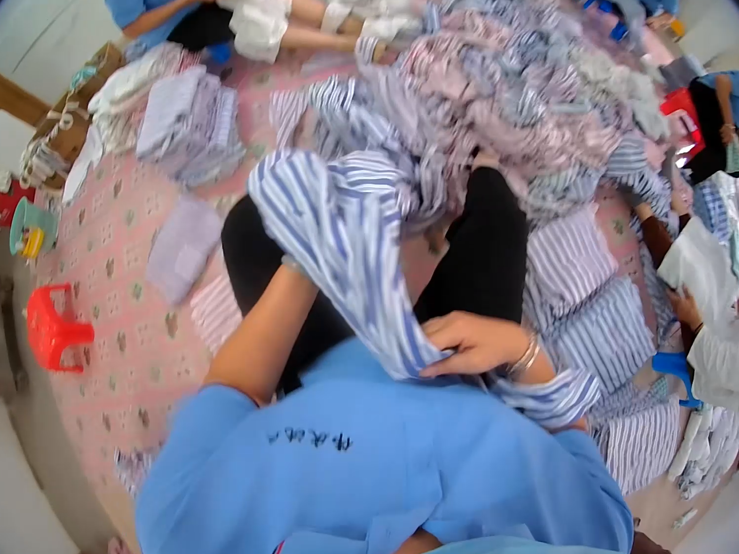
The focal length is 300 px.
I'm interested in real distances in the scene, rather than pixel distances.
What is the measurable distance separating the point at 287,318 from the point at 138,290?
848mm

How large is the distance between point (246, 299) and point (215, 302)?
0.426 metres

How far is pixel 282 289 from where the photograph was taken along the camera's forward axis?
0.358 meters

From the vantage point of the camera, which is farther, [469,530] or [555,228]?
[555,228]

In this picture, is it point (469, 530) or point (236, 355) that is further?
point (236, 355)

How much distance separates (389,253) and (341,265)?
5.4cm

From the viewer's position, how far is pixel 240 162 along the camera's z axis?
86.0 centimetres

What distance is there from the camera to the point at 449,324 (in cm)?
30.7

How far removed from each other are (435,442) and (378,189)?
28.7 centimetres

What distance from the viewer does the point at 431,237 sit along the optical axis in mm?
826

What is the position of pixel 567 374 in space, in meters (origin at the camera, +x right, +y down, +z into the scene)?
(0.259, 0.126, 0.319)

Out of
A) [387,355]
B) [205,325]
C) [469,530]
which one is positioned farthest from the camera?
[205,325]

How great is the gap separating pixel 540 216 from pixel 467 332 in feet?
2.328

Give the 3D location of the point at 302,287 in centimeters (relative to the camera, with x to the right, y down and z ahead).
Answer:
(-8.3, 1.3, 37.0)

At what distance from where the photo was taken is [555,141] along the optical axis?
638 mm

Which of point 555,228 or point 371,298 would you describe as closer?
point 371,298

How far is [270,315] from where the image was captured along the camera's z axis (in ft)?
1.143

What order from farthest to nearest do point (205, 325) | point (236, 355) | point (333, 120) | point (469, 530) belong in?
point (205, 325)
point (333, 120)
point (236, 355)
point (469, 530)

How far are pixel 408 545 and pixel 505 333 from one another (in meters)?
0.235

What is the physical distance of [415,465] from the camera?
0.623 ft

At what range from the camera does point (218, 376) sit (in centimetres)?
32.8

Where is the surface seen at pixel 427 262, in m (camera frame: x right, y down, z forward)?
(0.163, -0.042, 0.844)

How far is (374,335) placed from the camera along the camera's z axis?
1.004 feet
